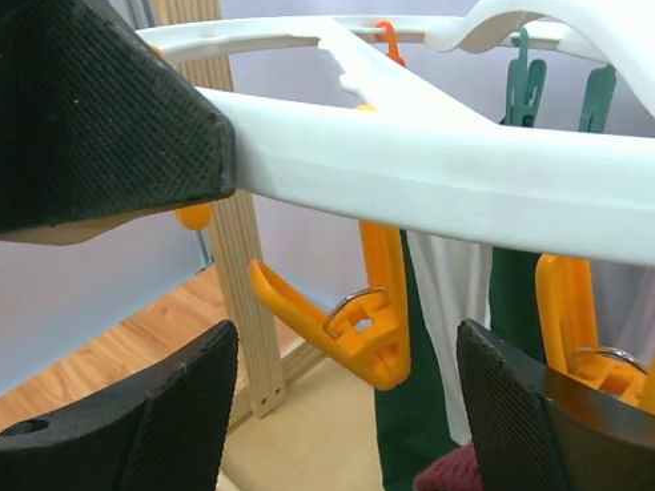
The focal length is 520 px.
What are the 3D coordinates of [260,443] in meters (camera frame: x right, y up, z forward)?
(-0.077, -0.229, 0.586)

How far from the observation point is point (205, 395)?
0.115m

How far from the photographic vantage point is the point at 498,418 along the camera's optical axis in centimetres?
10.7

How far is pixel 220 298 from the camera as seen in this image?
811 millimetres

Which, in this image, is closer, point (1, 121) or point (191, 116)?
point (191, 116)

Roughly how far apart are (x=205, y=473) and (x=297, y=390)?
1.792 feet

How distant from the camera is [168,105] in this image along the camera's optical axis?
8.7cm

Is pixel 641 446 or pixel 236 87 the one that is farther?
pixel 236 87

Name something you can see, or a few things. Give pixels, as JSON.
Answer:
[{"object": "hanger", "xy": [490, 186]}]

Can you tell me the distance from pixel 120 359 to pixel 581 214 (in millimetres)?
752

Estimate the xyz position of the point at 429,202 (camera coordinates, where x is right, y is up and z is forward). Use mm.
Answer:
(16, 7, 81)

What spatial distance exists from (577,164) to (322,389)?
0.605 m

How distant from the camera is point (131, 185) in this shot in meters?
0.091

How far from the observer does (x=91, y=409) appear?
87 millimetres

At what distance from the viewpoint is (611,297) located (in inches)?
18.65

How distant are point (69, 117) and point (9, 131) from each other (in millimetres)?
21

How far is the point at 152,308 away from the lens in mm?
814

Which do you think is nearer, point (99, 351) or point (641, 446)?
point (641, 446)
